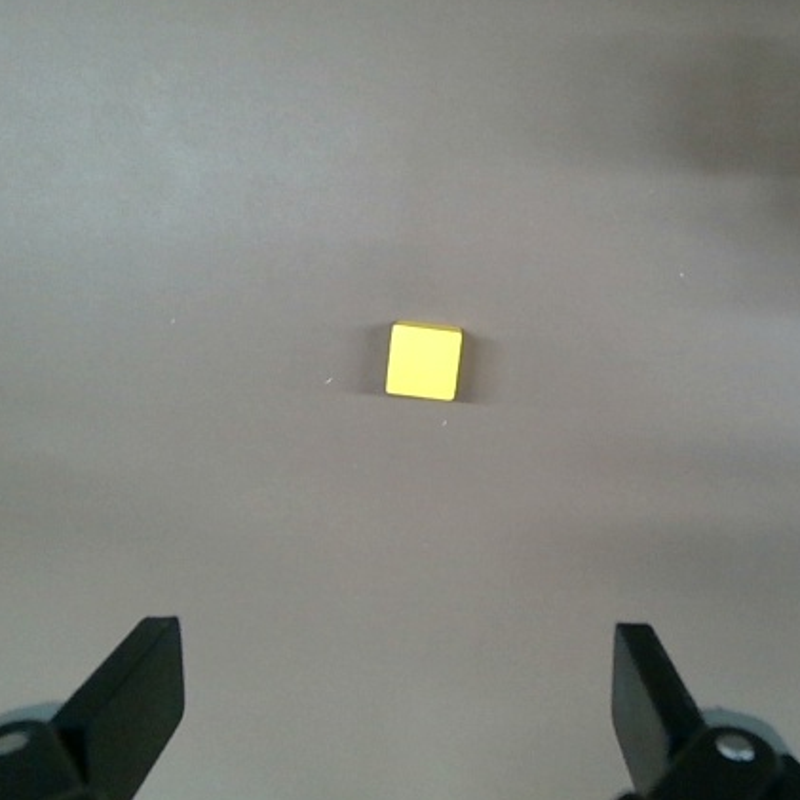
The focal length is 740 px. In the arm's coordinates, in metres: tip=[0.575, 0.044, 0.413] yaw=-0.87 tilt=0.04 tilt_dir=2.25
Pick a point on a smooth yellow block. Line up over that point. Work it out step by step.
Smooth yellow block: at (424, 352)
Spot straight below the gripper: (451, 397)
Gap right in the image: about -0.018 m
Gap up in the image: about 0.033 m
Image right, in the arm's axes = (cos(yaw), sin(yaw)) = (cos(-0.87), sin(-0.87)) = (0.645, -0.764)
Image up, in the arm's axes = (-sin(yaw), cos(yaw)) = (0.764, 0.645)
Move = gap right * image right + gap up * image up = -0.018 * (0.645, -0.764) + 0.033 * (0.764, 0.645) = (0.014, 0.035) m
Target = tip + move = (0.575, 0.044) + (0.014, 0.035) = (0.589, 0.079) m
Length of the move = sqrt(0.014^2 + 0.035^2) = 0.038 m
Lined up already (within 0.02 m)? 0.038 >= 0.02, so no
